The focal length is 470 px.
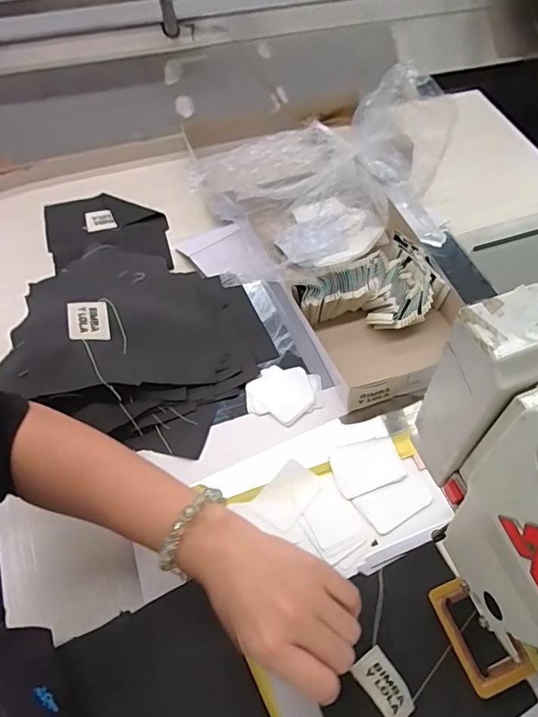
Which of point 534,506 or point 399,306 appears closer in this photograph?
point 534,506

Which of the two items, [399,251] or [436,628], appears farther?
[399,251]

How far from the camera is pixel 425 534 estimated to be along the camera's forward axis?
1.261 feet

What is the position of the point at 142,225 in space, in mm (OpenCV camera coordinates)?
(-160, -165, 677)

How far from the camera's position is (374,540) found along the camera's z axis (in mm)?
387

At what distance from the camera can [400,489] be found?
0.410m

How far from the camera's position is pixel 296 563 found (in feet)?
0.952

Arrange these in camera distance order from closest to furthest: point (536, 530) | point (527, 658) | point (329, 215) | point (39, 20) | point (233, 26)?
point (536, 530), point (527, 658), point (329, 215), point (39, 20), point (233, 26)

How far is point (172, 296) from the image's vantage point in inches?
22.09

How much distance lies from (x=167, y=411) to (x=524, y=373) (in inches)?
13.70

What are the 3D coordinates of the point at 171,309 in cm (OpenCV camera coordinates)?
(-10.1, -4.7, 54.2)

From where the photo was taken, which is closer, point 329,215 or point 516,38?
point 329,215

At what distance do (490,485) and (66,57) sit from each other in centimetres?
111.5

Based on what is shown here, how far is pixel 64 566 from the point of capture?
41.1 centimetres

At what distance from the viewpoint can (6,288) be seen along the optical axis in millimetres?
611

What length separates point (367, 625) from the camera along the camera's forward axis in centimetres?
32.9

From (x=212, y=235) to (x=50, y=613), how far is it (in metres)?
0.459

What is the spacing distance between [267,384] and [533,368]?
31.1cm

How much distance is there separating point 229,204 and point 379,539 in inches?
15.62

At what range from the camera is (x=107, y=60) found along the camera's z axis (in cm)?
103.3

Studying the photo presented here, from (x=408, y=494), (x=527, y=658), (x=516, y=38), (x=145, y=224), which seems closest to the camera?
(x=527, y=658)

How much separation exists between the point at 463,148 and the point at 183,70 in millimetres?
610

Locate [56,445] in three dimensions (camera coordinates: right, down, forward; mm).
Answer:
(-148, 65, 347)
